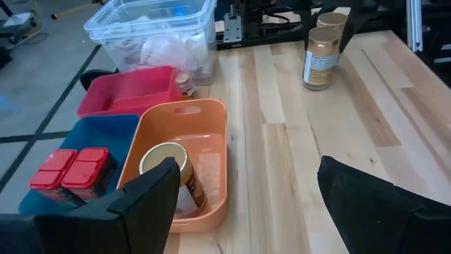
Which of the image's two halves, left or right, should you print if you want the part of the blue tray at pixel (99, 131) out of the print? Answer in JSON.
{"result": "right"}
Is the blue tray at pixel (99, 131) neither left of the centre nor in the exact middle of the photo? Answer in JSON.
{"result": "no"}
